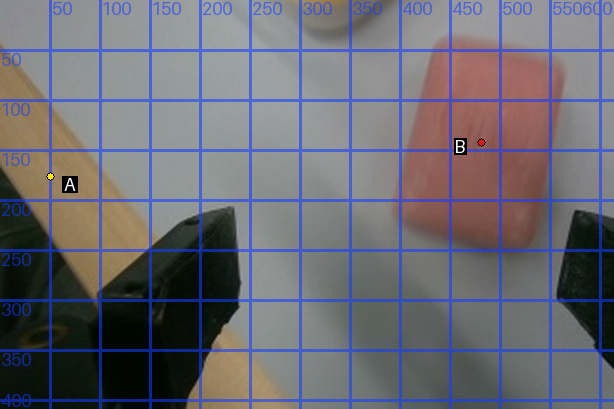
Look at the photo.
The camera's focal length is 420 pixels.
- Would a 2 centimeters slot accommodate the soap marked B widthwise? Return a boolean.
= false
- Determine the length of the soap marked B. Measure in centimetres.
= 7.8
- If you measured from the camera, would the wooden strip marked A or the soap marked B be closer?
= soap
